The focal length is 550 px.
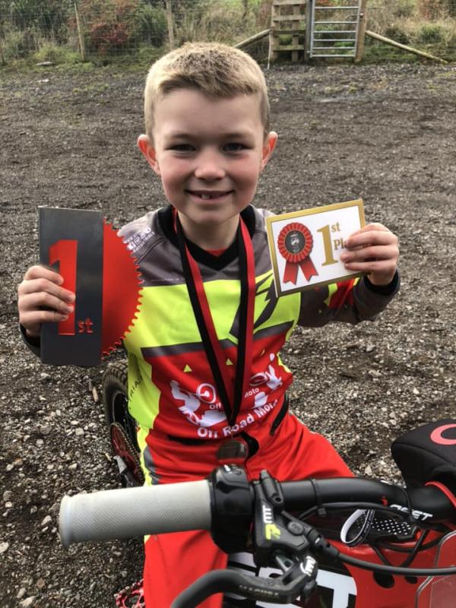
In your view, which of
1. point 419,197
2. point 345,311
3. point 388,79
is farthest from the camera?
point 388,79

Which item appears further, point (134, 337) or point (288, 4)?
point (288, 4)

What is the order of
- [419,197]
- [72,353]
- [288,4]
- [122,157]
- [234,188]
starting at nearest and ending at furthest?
[72,353] → [234,188] → [419,197] → [122,157] → [288,4]

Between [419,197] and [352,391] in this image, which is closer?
[352,391]

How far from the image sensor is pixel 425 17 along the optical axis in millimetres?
14117

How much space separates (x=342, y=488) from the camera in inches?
37.2

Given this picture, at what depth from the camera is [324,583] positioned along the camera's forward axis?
3.88 feet

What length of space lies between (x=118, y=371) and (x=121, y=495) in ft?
4.99

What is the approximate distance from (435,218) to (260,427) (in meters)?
3.96

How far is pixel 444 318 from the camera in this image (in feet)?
12.3

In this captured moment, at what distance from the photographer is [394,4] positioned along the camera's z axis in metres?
14.3

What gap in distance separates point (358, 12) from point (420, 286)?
35.4 feet

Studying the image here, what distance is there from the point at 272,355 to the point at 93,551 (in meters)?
1.24

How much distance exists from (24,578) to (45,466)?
588mm

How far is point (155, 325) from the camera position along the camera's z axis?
162 centimetres

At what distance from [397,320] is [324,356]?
66cm

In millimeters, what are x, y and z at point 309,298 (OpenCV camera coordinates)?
(266, -19, 1779)

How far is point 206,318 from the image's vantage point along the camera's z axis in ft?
5.14

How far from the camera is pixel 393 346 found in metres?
3.50

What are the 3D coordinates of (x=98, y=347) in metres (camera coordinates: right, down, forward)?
(-0.29, 0.10, 1.22)

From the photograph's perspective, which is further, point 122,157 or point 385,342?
point 122,157

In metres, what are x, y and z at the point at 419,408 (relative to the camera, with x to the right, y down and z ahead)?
(1.06, 0.58, 3.01)

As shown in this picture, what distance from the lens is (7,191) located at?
20.0ft
